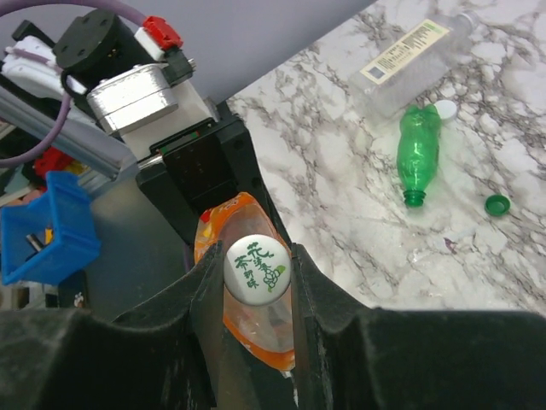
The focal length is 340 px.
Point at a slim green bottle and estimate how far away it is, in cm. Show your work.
Position in the image: (420, 124)
Opposite edges: (414, 207), (421, 109)
Apparent span = √((421 - 414)² + (207 - 109)²) = 98 px
Physical span ≈ 15.4 cm
Distance from the camera = focal length × physical span / apparent span = 340 × 15.4 / 98 = 53.4 cm
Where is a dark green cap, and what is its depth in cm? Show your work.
Position in the image: (497, 204)
Opposite edges: (497, 195), (497, 216)
Apparent span = 216 - 195 = 21 px
Physical span ≈ 3.0 cm
Distance from the camera = focal length × physical span / apparent span = 340 × 3.0 / 21 = 48.6 cm
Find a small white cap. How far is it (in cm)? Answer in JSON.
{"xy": [446, 108], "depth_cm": 55.0}
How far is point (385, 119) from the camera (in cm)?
59.8
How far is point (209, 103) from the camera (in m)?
0.796
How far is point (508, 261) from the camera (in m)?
0.444
